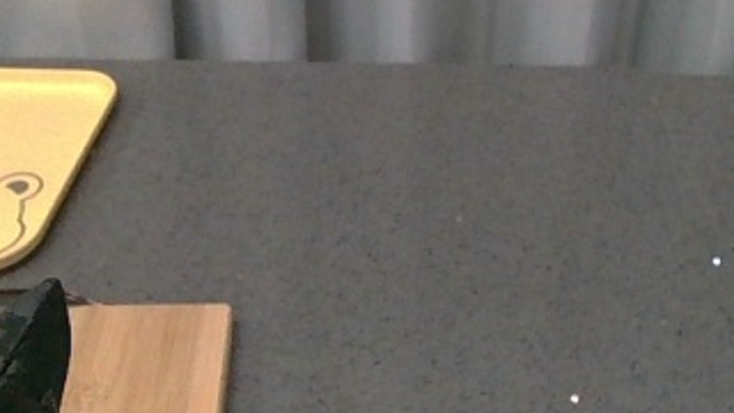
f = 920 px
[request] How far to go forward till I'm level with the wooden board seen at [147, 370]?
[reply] 24.5cm
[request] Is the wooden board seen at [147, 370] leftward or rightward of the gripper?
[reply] left
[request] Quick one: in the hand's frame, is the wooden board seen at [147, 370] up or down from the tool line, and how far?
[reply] down by 26.9cm
